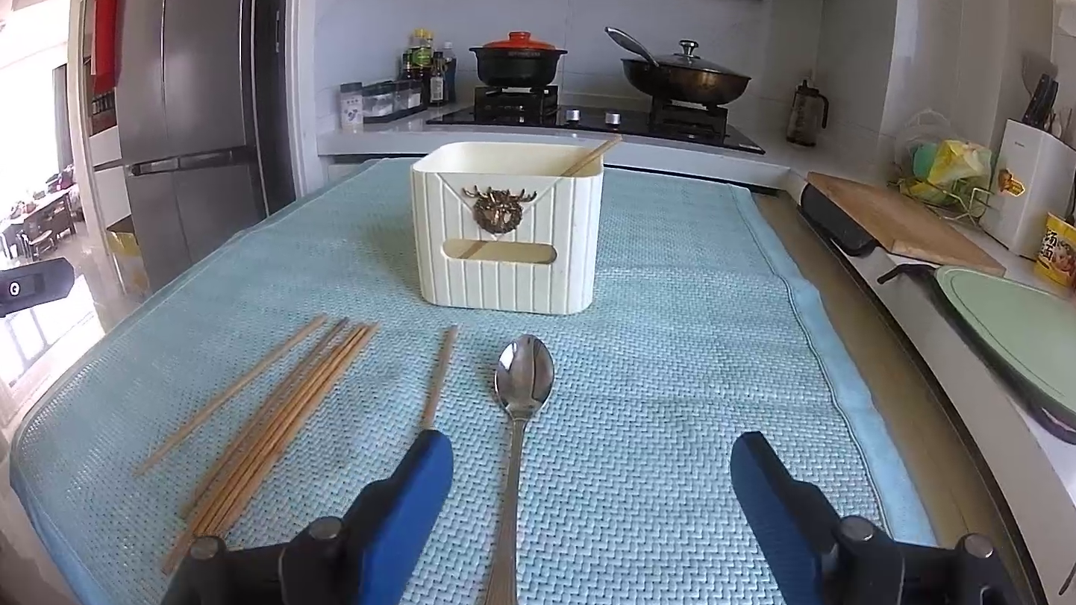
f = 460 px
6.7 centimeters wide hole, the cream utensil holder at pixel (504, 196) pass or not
No.
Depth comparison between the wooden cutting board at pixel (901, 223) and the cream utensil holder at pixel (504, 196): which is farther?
My answer is the wooden cutting board.
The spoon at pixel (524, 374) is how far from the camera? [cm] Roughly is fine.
Looks like 31 centimeters.
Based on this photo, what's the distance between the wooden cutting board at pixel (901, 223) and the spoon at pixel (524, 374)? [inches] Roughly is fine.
They're about 21 inches apart.
